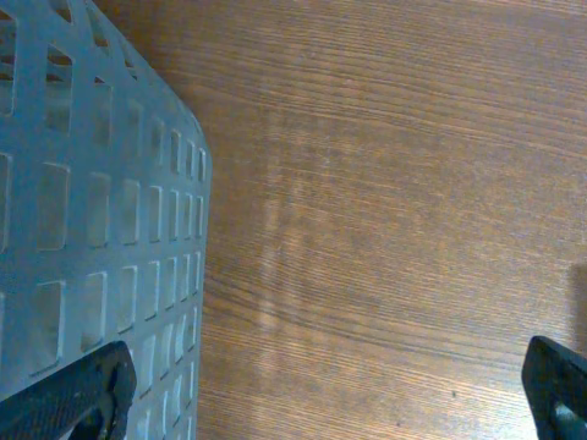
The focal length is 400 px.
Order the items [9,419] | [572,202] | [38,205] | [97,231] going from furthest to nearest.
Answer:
[572,202] > [97,231] > [38,205] > [9,419]

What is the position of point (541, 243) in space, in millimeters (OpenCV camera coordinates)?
(182, 18, 275)

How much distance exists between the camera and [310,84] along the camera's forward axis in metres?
0.312

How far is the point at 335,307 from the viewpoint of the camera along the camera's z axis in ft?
0.991

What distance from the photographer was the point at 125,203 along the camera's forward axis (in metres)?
0.180

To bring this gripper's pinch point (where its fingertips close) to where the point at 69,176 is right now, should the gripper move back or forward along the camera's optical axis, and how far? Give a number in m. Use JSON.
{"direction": "forward", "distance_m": 0.045}

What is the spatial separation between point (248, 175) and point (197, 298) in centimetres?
10.2

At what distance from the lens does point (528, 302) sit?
275mm

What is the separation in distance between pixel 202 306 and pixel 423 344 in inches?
6.82

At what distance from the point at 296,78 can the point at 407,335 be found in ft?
0.709

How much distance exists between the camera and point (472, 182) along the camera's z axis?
286 millimetres

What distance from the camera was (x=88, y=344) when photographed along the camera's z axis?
154 millimetres

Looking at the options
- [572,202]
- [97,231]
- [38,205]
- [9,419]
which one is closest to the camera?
[9,419]

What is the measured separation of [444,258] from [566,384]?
224 millimetres

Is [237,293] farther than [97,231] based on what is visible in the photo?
Yes

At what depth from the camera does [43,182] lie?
0.128m

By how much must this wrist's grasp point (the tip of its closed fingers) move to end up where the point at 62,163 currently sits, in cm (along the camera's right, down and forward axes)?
(-8.3, -5.3, 4.2)

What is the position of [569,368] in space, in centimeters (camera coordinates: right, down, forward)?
(5.4, 2.9, 7.3)

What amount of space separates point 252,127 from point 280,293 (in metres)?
0.133

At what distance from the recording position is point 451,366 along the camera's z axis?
28.4 cm

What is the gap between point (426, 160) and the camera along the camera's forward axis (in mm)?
293

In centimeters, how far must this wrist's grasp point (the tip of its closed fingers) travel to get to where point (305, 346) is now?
22.0

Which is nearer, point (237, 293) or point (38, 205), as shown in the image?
point (38, 205)

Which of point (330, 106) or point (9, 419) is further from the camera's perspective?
point (330, 106)

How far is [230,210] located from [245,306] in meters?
0.076

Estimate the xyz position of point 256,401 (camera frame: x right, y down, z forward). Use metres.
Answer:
(-0.028, 0.141, 0.311)

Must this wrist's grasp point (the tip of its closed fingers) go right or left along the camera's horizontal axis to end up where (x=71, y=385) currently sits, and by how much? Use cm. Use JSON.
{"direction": "left", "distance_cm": 5.0}
